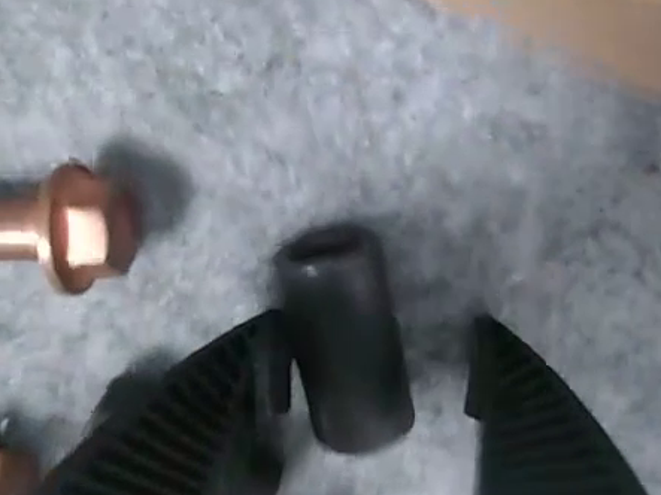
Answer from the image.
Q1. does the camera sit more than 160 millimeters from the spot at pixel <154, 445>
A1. no

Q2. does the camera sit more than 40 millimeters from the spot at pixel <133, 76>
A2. yes

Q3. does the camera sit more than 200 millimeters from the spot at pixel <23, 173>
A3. no

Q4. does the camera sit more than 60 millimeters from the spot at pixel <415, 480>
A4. yes

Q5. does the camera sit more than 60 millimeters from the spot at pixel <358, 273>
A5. yes

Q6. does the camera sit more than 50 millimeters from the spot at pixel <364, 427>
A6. yes

